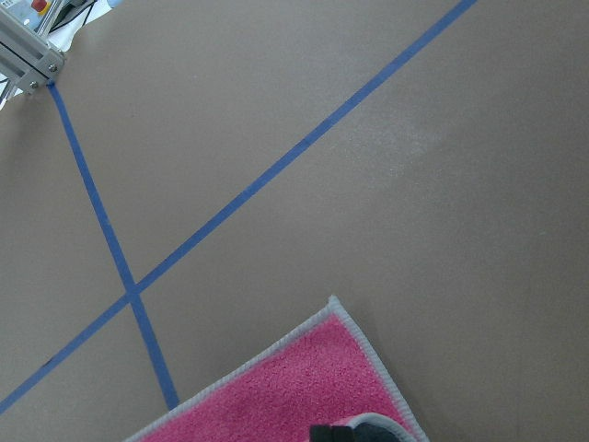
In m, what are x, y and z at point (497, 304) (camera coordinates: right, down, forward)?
(0.109, 0.046, 0.228)

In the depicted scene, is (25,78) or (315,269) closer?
(315,269)

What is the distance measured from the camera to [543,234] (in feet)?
0.76

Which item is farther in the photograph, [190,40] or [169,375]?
[190,40]

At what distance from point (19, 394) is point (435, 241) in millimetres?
354

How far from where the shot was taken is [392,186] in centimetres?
28.4

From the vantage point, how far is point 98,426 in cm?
30.3

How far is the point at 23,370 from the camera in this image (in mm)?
361

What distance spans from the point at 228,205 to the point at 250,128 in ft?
0.24

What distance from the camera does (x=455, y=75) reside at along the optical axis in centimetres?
29.8

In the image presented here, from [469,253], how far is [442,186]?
4.8cm

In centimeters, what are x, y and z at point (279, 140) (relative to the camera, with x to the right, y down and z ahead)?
(-1.2, -6.4, 34.3)

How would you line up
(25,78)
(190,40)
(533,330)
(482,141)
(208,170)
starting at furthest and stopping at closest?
1. (25,78)
2. (190,40)
3. (208,170)
4. (482,141)
5. (533,330)

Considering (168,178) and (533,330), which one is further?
(168,178)

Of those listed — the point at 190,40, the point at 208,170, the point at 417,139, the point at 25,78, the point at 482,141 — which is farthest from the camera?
the point at 25,78

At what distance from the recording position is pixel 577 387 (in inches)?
7.86

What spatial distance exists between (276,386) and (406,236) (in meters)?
0.12

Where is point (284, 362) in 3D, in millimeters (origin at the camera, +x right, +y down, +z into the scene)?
(-6, 88, 261)

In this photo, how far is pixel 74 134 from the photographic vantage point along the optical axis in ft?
1.57

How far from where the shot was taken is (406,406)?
22.5 centimetres

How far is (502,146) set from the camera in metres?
0.26

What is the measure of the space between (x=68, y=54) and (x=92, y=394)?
0.45 metres

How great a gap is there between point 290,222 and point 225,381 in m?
0.12
